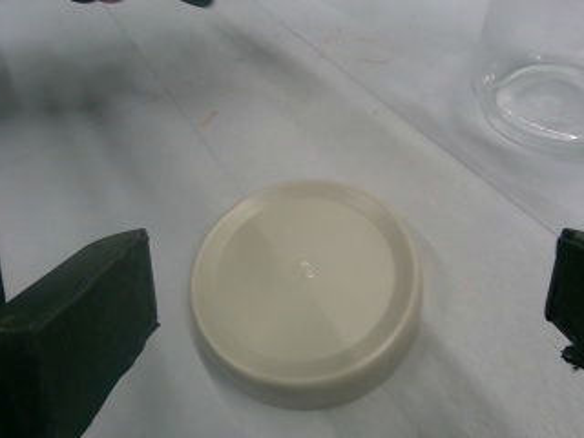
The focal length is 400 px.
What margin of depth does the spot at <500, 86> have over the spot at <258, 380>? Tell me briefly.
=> 8.6 centimetres.
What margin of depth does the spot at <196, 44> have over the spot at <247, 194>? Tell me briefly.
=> 8.2 centimetres.
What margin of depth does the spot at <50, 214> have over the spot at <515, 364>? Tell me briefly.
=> 7.0 centimetres.
